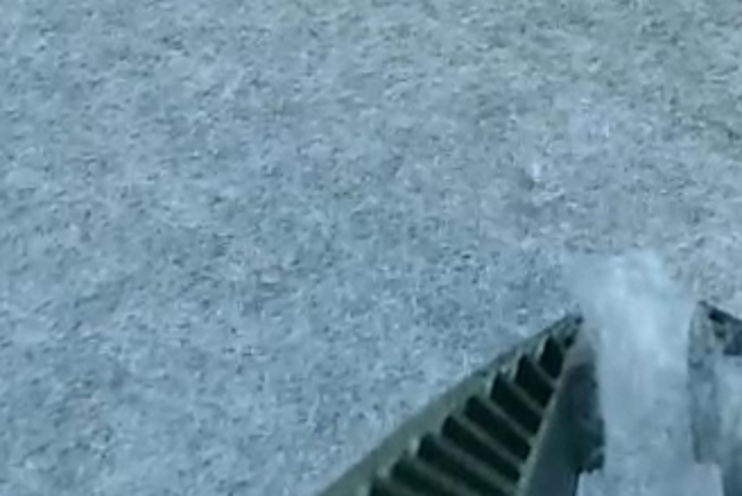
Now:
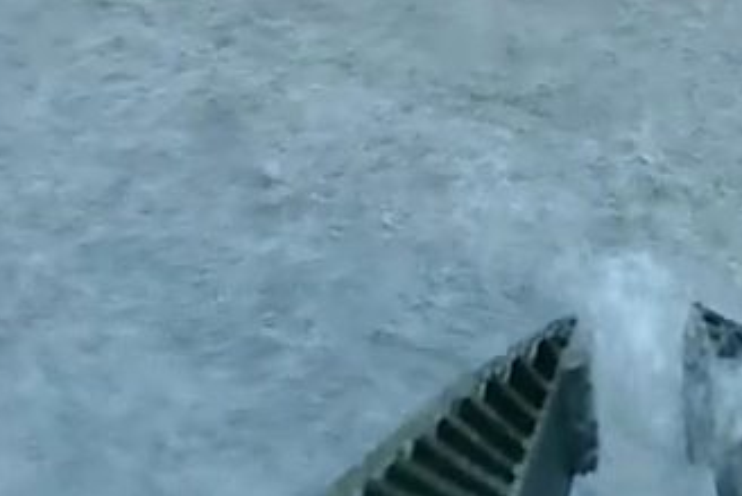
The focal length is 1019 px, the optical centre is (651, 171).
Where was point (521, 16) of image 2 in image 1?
out of view
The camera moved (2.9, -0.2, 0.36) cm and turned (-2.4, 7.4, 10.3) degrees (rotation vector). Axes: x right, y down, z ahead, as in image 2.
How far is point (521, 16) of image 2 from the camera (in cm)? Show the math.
In image 1: out of view, so can't triangulate
Depth by eye ~ 26.9 cm
